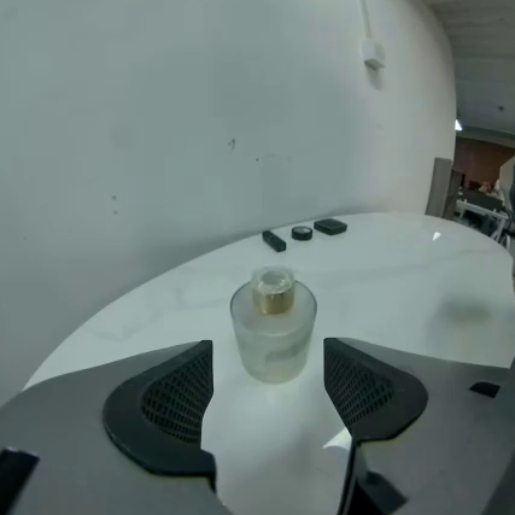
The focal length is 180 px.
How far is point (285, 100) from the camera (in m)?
0.350
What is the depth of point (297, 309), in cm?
12.9
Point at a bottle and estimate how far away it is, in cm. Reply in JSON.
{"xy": [273, 332], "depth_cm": 11.5}
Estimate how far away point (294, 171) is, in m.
0.439
